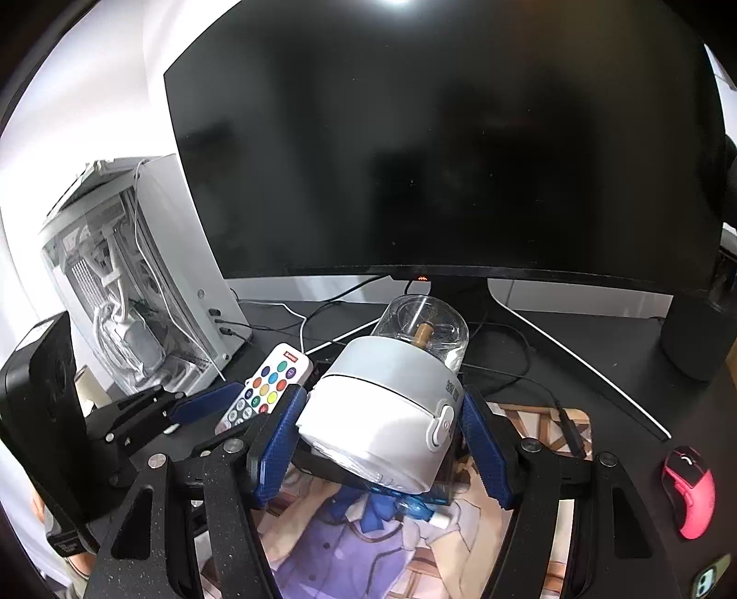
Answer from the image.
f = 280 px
How far is the remote at [272, 383] from where the picture was taken?
(a) 38.8cm
(b) 25.5cm
(c) 16.8cm
-> c
Which of these is closer to the viewer: pixel [550, 325] or the printed desk mat at [369, 544]?
(a) the printed desk mat at [369, 544]
(b) pixel [550, 325]
-> a
Depth-wise, which is further back, pixel [219, 318] or pixel [452, 491]?
(a) pixel [219, 318]
(b) pixel [452, 491]
-> a
Looking at this photo, would you say pixel [309, 227] is nearer to the camera than pixel [383, 426]?
(a) No
(b) Yes
-> a
From the camera's point of view, is pixel [316, 161] more than 52cm away?
(a) No
(b) Yes
-> a
What's the distance from my viewpoint to pixel [529, 145]?
(a) 23.7cm
(b) 10.0cm
(c) 15.4cm
-> c
How far is the printed desk mat at [369, 544] located from the remote at [272, 383]?
(a) 11.9cm
(b) 19.0cm
-> b
If you measured straight from pixel [309, 227] to pixel [452, 491] with a ruler, what would you get?
(a) 29.3cm
(b) 60.9cm
-> a
